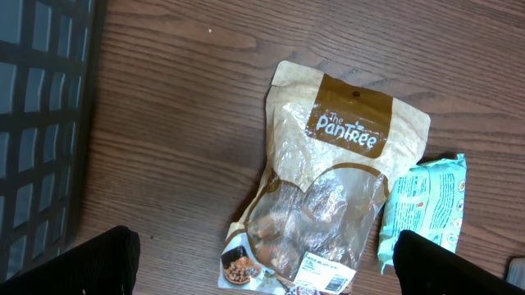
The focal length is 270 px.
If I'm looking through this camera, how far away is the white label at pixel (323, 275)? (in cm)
about 24.9 cm
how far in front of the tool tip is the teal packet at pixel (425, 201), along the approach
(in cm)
about 13.5 cm
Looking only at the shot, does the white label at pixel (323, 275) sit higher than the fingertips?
no
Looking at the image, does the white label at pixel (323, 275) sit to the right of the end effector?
yes
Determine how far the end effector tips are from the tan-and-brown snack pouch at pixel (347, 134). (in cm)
about 16.2 cm
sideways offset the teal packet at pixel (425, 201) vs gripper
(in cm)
15.6 cm right
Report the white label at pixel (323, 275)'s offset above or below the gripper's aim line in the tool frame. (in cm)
14.5 cm down
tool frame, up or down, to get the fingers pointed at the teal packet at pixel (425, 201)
down
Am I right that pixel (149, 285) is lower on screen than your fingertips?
yes
